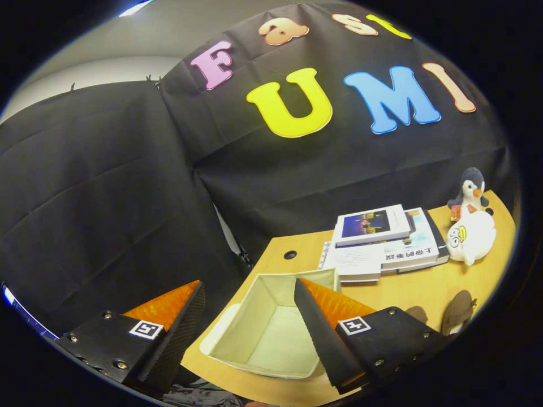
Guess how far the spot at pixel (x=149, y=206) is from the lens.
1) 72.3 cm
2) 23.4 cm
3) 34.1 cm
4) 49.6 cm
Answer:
1
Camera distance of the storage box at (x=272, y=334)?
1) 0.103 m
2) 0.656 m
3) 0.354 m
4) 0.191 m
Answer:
3
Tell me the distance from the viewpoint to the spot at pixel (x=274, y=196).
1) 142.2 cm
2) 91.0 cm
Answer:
2
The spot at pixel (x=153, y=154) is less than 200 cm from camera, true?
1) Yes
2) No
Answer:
1
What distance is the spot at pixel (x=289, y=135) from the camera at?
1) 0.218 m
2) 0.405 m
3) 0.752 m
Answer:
3
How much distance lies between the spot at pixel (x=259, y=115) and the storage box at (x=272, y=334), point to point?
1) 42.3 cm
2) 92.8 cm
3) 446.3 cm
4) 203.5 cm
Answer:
2
